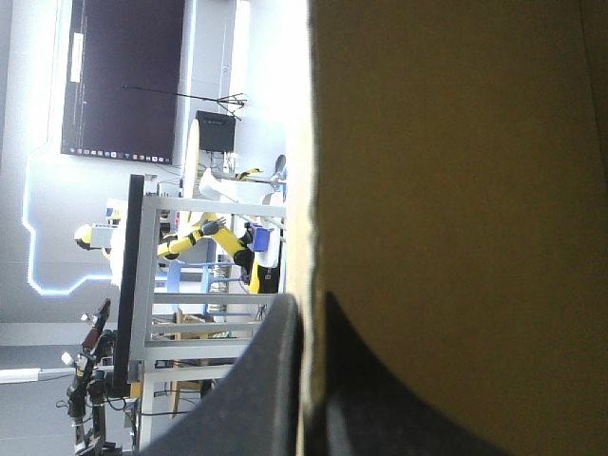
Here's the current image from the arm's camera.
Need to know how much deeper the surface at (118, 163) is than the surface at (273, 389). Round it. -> Around 19 ft.
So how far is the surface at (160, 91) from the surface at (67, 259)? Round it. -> Around 8 ft.
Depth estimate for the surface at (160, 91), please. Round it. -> Around 19 ft.
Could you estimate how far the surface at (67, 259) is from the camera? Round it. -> Around 19 ft.
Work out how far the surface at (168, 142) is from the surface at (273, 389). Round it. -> Around 20 ft.
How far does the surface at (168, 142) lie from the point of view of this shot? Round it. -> Around 19 ft.
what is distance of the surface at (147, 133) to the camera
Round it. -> Around 19 ft.
